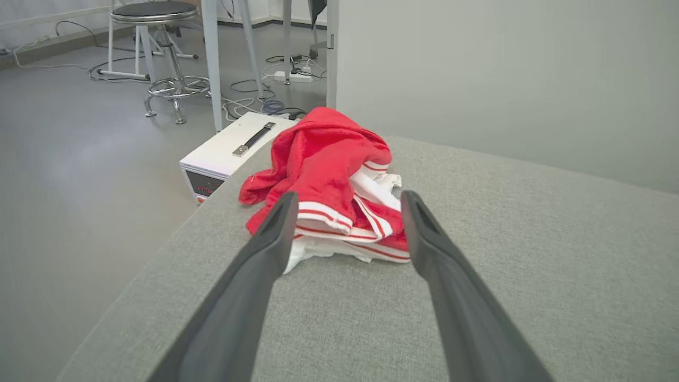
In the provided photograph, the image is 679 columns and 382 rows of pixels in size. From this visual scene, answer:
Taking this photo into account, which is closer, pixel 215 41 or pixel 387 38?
pixel 387 38

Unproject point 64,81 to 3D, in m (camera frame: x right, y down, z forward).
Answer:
(-1.806, -0.671, 1.615)

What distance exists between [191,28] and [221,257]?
283.6 centimetres

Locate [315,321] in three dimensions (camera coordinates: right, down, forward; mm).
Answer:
(-18, 118, 217)

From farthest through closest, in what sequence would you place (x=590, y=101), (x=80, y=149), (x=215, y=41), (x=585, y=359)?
(x=80, y=149)
(x=215, y=41)
(x=590, y=101)
(x=585, y=359)

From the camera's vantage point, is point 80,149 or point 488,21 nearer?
point 488,21

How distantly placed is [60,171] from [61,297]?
0.616m

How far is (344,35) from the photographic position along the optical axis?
0.614 m

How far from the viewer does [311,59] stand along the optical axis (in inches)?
75.20

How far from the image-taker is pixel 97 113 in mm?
1292

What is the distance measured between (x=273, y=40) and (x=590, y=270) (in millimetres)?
2663

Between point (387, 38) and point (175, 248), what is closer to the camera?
point (175, 248)

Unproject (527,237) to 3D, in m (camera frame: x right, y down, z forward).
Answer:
(0.210, 0.061, 0.281)

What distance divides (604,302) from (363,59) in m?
0.608

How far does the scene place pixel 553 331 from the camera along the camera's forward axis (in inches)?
8.22

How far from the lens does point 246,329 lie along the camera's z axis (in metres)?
0.061

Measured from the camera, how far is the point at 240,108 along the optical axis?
51.27 inches

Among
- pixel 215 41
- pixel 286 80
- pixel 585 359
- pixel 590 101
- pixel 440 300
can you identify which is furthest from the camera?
pixel 286 80

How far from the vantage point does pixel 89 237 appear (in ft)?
2.428

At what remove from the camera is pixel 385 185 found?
31.8cm

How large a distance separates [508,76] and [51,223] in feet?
4.387

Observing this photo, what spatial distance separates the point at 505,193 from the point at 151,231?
0.898 meters

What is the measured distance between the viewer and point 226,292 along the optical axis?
0.064 metres
